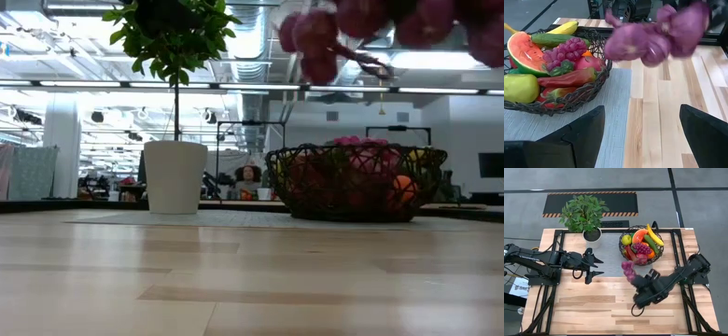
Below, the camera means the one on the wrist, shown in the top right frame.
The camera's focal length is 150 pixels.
- If I wanted my jaws lined up with the yellow banana @ (568, 28), how far would I slide sideways? Report lengths in cm.
- Left: 19cm.
- If I wanted my jaws lined up with the yellow-green apple @ (518, 87), how far would I slide sideways? Report lengths in cm.
- Left: 24cm.
- If I wanted my jaws lined up with the watermelon slice @ (522, 51), how far would I slide sideways? Report lengths in cm.
- Left: 26cm.
- If I wanted my jaws lined up with the cucumber @ (554, 39), how far would I slide sideways? Report lengths in cm.
- Left: 21cm.
- Approach-axis distance from fingertips to the yellow-green apple @ (518, 87), please. Report lengths in cm.
- About 19cm.
- Suppose you drive the end effector forward by 17cm. Would you still come up short of the yellow banana @ (568, 28)? True or false?
- True.
